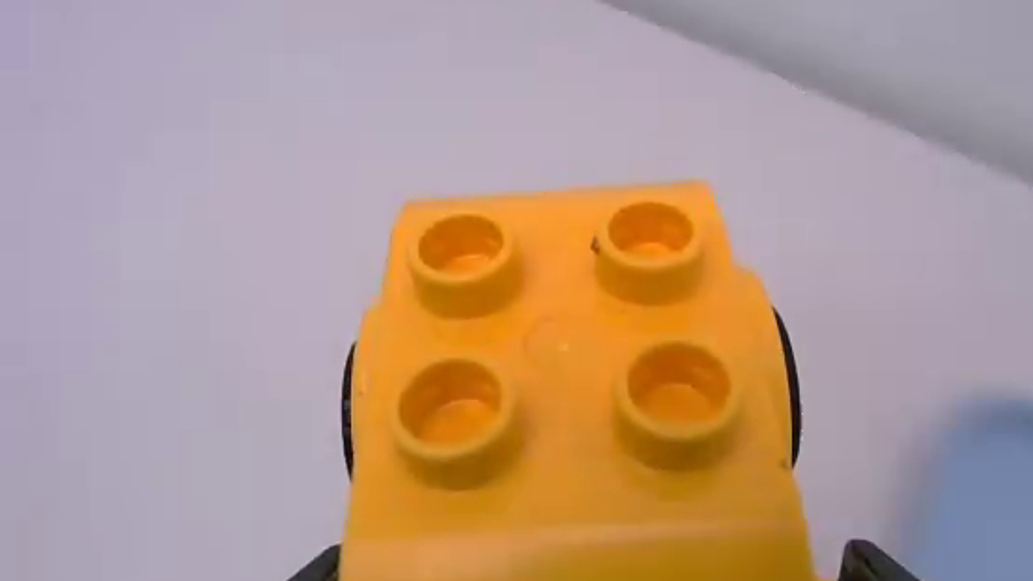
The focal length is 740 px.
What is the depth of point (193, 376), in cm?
21.9
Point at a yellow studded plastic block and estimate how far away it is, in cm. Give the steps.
Position in the image: (580, 576)
Endpoints: (353, 471), (789, 471)
Apparent size = 789 − 353 = 436 px
Physical size ≈ 4.1 cm
Depth = focal length × physical size ÷ apparent size = 740 × 4.1 ÷ 436 = 7.0 cm
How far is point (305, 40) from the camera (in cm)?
32.7
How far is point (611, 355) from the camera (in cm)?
7.5
